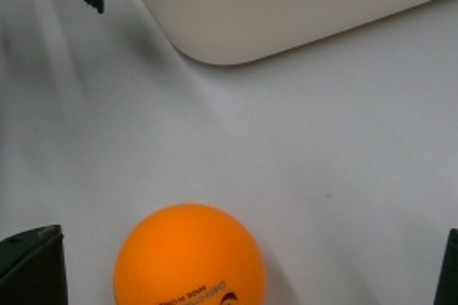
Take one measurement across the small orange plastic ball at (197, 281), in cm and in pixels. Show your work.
Real size: about 3.8 cm
Endpoints: (114, 281), (265, 281)
Apparent size = 265 - 114 = 151 px
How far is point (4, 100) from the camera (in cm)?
17.7
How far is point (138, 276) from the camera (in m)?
0.09
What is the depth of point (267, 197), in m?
0.14
